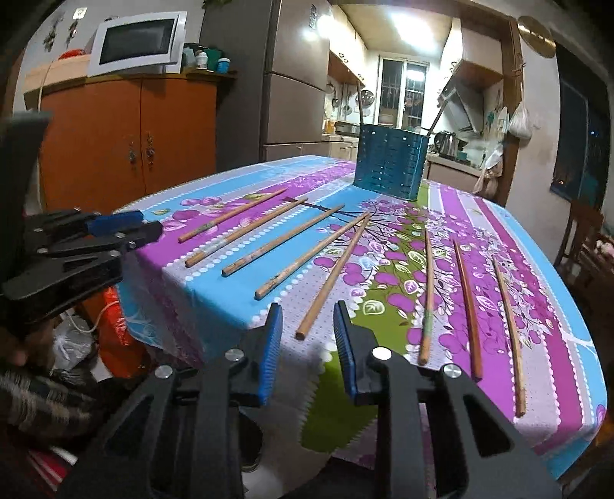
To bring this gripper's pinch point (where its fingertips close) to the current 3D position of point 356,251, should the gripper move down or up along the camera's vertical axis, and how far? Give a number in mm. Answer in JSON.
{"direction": "up", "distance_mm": 39}

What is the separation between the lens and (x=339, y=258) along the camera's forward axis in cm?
23.8

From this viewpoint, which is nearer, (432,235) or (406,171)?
(432,235)

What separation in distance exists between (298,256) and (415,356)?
144mm

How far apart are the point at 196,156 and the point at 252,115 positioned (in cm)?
32.4

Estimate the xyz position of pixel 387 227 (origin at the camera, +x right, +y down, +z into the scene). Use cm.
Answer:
(11.1, -3.7, 31.6)

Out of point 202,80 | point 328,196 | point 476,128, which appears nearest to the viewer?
point 328,196

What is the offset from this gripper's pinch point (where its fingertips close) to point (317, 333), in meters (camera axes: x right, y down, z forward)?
(0.005, 0.017, 0.024)

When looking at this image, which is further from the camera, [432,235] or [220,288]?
[432,235]

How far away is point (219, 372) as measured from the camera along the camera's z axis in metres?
0.07

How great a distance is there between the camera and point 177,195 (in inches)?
15.41

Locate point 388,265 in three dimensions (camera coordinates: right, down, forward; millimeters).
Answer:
(82, 12, 233)

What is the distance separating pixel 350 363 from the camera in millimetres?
76

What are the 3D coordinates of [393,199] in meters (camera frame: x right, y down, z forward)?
(0.169, -0.108, 0.439)

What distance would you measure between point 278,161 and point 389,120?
329.0 centimetres

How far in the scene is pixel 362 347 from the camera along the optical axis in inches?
3.29

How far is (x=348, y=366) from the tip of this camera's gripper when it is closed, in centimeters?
5.5

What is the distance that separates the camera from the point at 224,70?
2.618 ft

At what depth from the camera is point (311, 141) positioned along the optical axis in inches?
51.12

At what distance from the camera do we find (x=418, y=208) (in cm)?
41.1

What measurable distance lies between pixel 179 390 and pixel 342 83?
387.7 cm

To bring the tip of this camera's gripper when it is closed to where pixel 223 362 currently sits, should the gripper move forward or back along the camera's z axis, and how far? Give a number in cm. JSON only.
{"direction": "back", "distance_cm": 5.7}

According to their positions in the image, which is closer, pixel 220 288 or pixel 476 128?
pixel 220 288

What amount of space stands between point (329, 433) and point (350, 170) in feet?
2.15

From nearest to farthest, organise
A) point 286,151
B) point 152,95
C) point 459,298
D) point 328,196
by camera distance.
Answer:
point 459,298 → point 328,196 → point 152,95 → point 286,151

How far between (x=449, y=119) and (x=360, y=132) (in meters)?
3.27

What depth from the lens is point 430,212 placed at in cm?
39.9
